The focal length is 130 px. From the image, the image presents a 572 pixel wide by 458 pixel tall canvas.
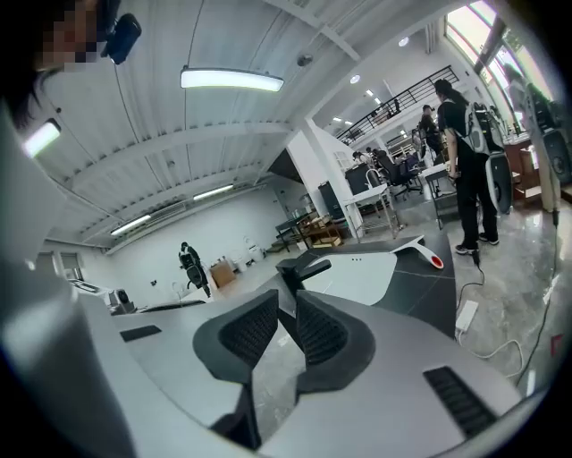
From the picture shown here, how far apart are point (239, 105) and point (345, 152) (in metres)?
4.020

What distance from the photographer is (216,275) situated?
12.215ft

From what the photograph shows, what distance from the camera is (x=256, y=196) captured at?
17.875ft

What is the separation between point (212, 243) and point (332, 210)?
4070 mm

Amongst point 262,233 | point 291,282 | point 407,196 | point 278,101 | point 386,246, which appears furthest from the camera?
point 262,233

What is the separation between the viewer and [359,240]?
2.372 m

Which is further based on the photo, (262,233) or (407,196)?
(262,233)

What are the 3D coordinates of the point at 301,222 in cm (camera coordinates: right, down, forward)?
(34.6, -7.4, 320.3)

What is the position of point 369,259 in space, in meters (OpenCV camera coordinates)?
(0.352, 0.147, 0.517)

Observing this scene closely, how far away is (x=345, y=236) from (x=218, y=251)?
4100mm

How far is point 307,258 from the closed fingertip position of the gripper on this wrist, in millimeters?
807

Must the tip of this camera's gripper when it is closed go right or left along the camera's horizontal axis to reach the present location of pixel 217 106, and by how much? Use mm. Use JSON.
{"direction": "left", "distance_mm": 1002}

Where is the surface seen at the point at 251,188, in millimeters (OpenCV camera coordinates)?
(-1385, -1448, 5092)

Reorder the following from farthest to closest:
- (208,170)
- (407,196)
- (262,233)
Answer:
(262,233)
(208,170)
(407,196)

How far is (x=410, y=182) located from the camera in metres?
2.189

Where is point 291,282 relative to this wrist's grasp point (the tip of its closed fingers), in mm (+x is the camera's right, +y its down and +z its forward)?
(21, 119, 285)

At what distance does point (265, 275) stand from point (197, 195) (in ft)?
9.289

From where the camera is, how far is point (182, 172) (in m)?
2.479

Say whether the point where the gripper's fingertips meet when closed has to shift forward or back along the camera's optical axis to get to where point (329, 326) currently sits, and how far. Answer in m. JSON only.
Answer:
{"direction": "back", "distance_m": 0.040}

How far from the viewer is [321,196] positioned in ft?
11.031

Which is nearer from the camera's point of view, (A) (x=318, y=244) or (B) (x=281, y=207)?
(A) (x=318, y=244)

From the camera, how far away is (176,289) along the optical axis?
345.6 centimetres

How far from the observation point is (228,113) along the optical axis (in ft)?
5.527

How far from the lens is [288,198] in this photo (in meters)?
5.599

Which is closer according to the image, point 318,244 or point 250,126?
point 250,126

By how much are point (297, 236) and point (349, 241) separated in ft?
4.993

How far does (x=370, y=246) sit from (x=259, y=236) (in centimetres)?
487.4
